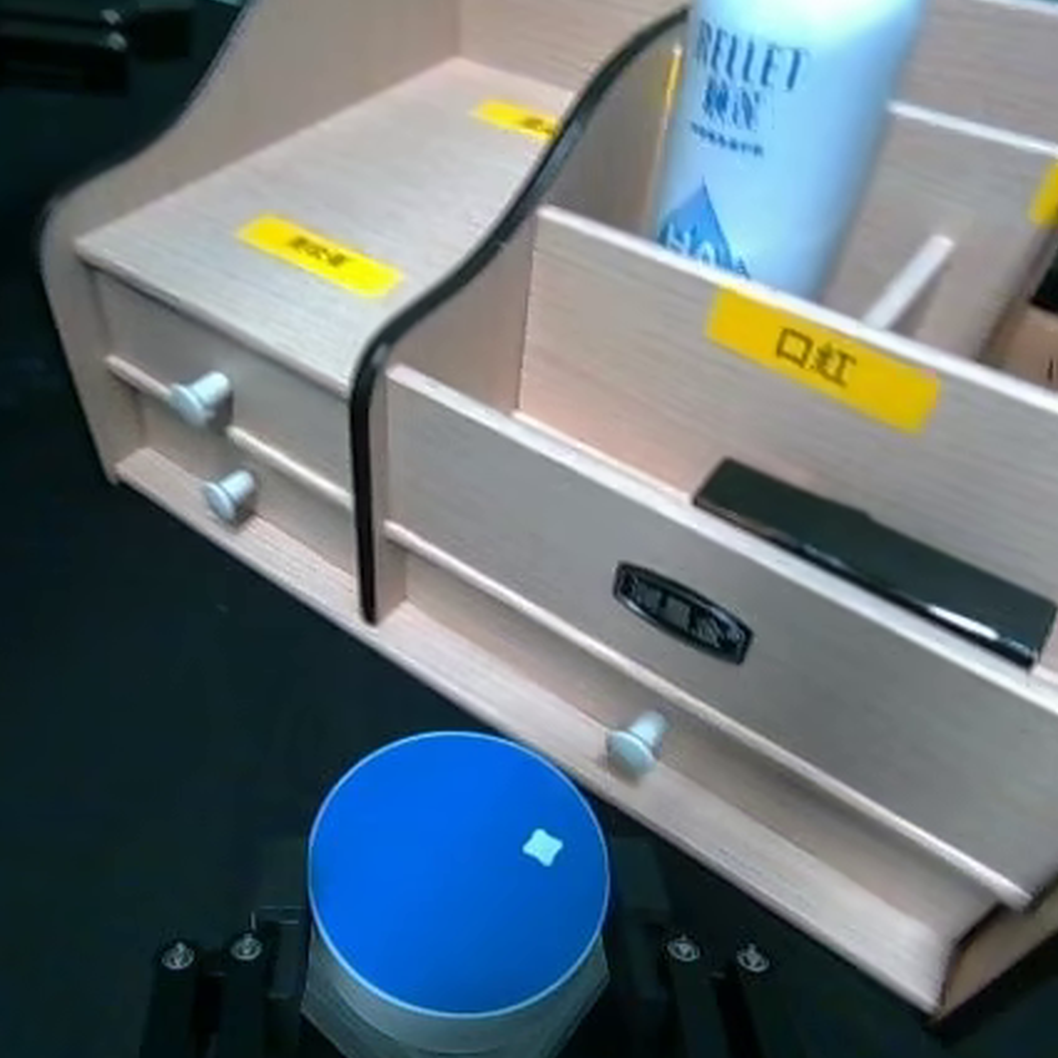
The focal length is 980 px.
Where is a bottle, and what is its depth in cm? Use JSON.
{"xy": [797, 56], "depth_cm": 18.3}
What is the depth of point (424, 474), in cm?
22.5
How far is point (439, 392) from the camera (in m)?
0.208
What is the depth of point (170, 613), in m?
0.282
